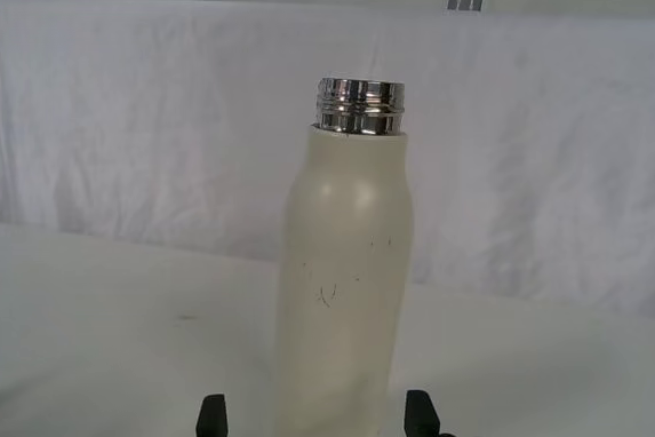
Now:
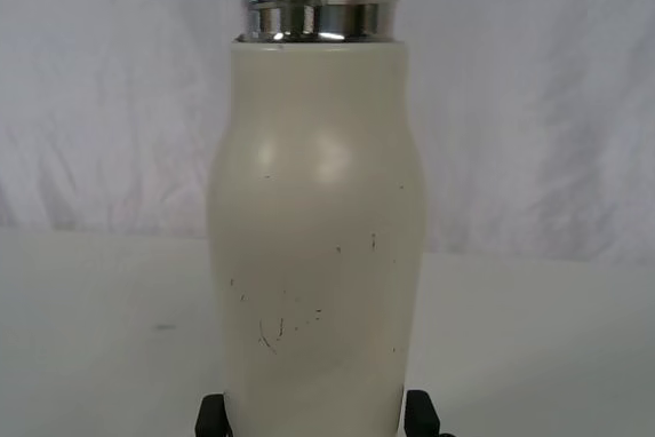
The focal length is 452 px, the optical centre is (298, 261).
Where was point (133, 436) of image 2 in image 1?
[173, 393]
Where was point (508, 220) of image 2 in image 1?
[463, 262]
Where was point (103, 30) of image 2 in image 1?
[144, 69]
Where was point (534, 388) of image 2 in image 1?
[478, 380]
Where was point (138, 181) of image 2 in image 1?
[152, 198]
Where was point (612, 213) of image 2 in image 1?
[542, 264]
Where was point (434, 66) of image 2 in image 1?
[415, 135]
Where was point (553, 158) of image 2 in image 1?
[500, 216]
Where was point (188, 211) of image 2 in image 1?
[193, 229]
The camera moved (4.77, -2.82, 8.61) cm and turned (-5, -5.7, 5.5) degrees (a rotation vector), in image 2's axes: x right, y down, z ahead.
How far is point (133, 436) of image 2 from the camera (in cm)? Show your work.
Same point in image 1: (173, 393)
Lens distortion: small
With the camera's turn undone = (173, 393) rotated by (5, 5.7, -5.5) degrees = (233, 358)
Disparity in x = 233 − 133 = 100 px
Pixels from centre = 233 − 298 = -65 px
Depth = (focal length × move right − pixels from centre × move ahead) / disparity = (452 × 4.77 − (-65) × 8.61) / 100 = (2156.04 − (-559.65)) / 100 = 2715.69 / 100 = 27.2 cm
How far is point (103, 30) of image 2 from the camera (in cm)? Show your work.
Same point in image 1: (144, 69)
Lens distortion: small
With the camera's turn undone = (144, 69) rotated by (5, 5.7, -5.5) degrees = (168, 41)
Disparity in x = 168 − 103 = 65 px
Pixels from centre = 168 − 298 = -130 px
Depth = (focal length × move right − pixels from centre × move ahead) / disparity = (452 × 4.77 − (-130) × 8.61) / 65 = (2156.04 − (-1119.3)) / 65 = 3275.34 / 65 = 50.4 cm
